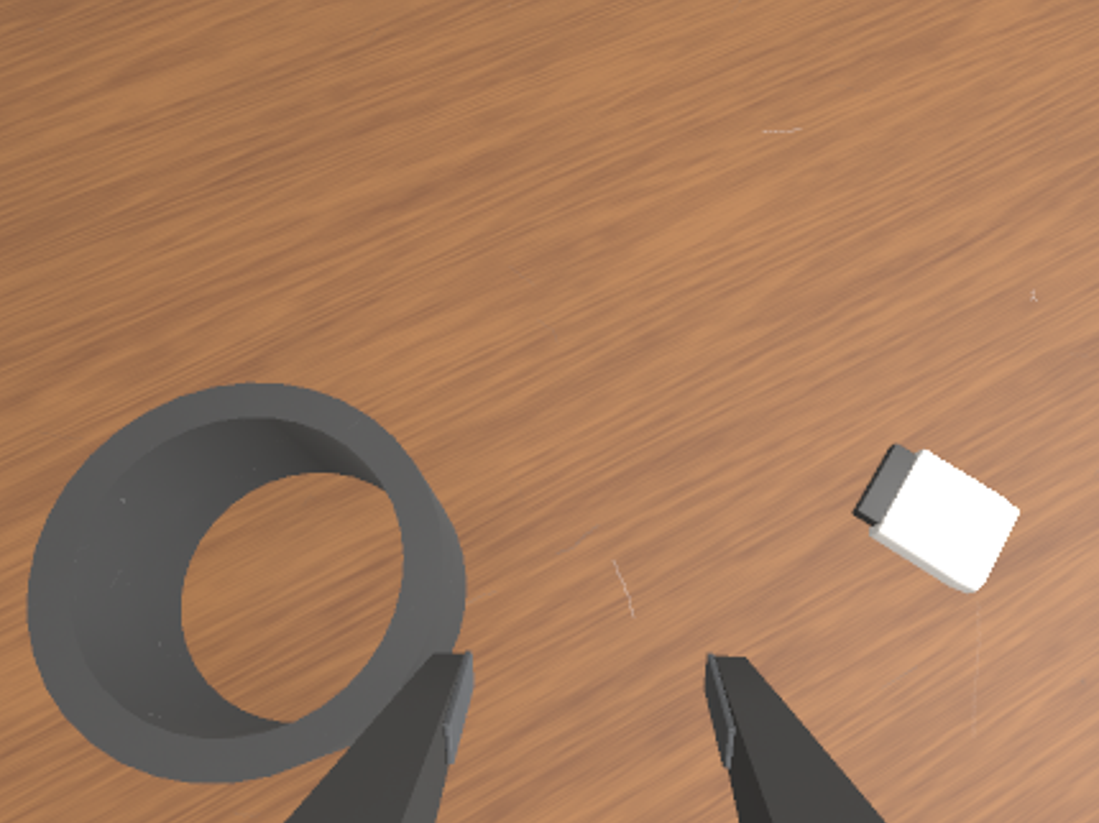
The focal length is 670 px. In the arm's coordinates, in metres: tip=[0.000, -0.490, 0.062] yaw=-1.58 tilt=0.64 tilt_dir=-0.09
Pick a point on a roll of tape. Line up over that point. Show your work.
Roll of tape: at (149, 545)
Going straight down, the gripper lands at: (579, 669)
Error right in the image ~ -0.119 m
Error up in the image ~ 0.031 m
Image right, in the arm's axes = (cos(yaw), sin(yaw)) = (cos(-1.58), sin(-1.58)) = (-0.009, -1.000)
Image up, in the arm's axes = (-sin(yaw), cos(yaw)) = (1.000, -0.009)
Move = error right * image right + error up * image up = -0.119 * (-0.009, -1.000) + 0.031 * (1.000, -0.009) = (0.032, 0.119) m
Target = tip + move = (0.000, -0.490) + (0.032, 0.119) = (0.032, -0.371) m
Distance to move = sqrt(0.032**2 + 0.119**2) = 0.123 m
Lined up already (within 0.02 m)? 0.123 >= 0.02, so no
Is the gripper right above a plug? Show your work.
Plug: at (936, 517)
Going straight down, the gripper lands at: (579, 669)
Error right in the image ~ 0.111 m
Error up in the image ~ 0.048 m
Image right, in the arm's axes = (cos(yaw), sin(yaw)) = (cos(-1.58), sin(-1.58)) = (-0.009, -1.000)
Image up, in the arm's axes = (-sin(yaw), cos(yaw)) = (1.000, -0.009)
Move = error right * image right + error up * image up = 0.111 * (-0.009, -1.000) + 0.048 * (1.000, -0.009) = (0.047, -0.111) m
Target = tip + move = (0.000, -0.490) + (0.047, -0.111) = (0.047, -0.601) m
Distance to move = sqrt(0.047**2 + (-0.111)**2) = 0.121 m
Lined up (within 0.02 m)? 0.121 >= 0.02, so no
